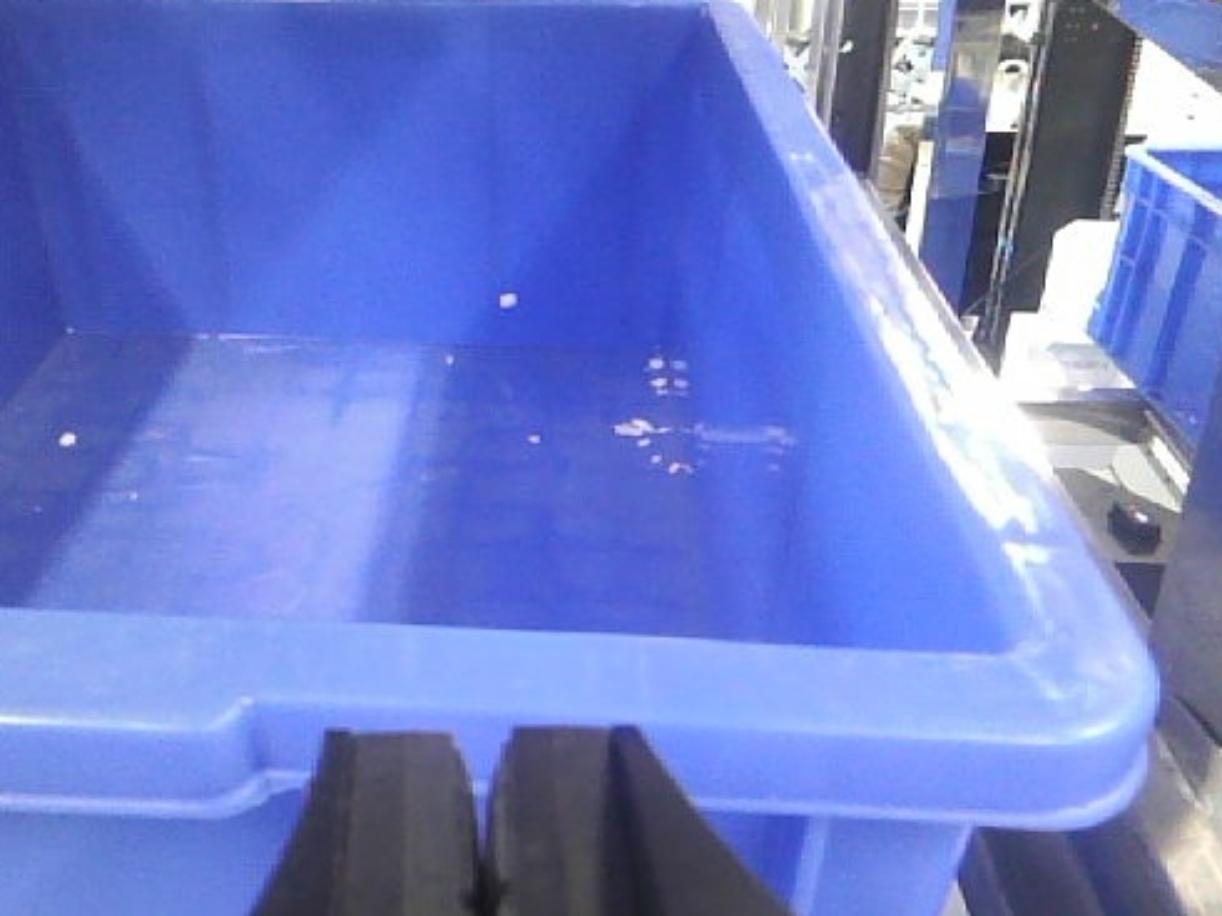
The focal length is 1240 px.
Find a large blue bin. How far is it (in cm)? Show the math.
Position in the image: (1163, 314)
Endpoints: (1143, 389), (1200, 149)
Apparent span = √((1200 - 1143)² + (389 - 149)²) = 247 px
Real span ≈ 18.6 cm
Distance from the camera = focal length · real span / apparent span = 1240 · 18.6 / 247 = 93.4 cm
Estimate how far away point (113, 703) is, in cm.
15.6
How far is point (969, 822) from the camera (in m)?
0.16
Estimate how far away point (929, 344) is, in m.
0.24
